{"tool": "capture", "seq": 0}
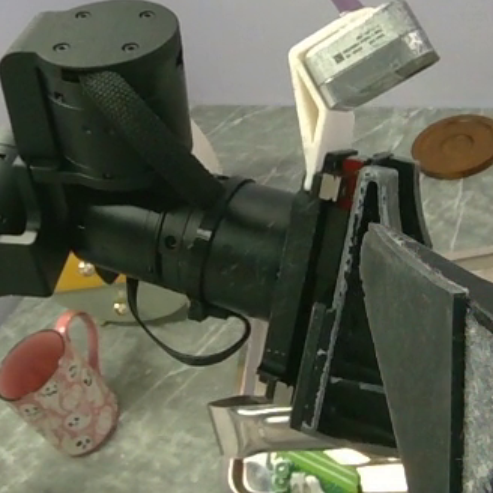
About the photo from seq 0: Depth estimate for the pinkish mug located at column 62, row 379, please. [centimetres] Roughly 66.5 cm.
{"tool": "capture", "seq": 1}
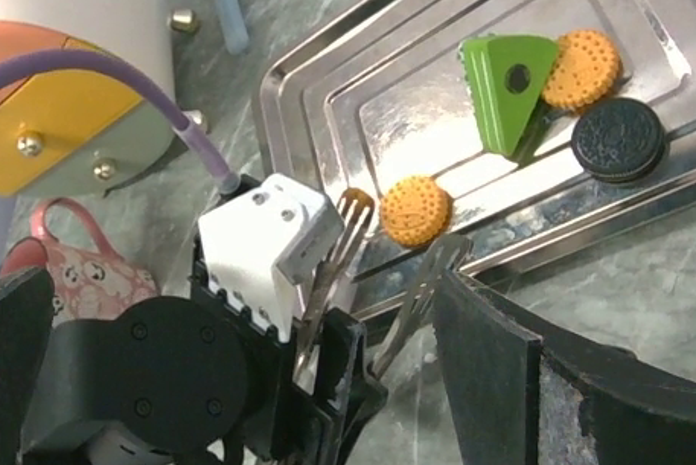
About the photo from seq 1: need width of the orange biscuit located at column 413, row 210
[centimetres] roughly 4.8 cm
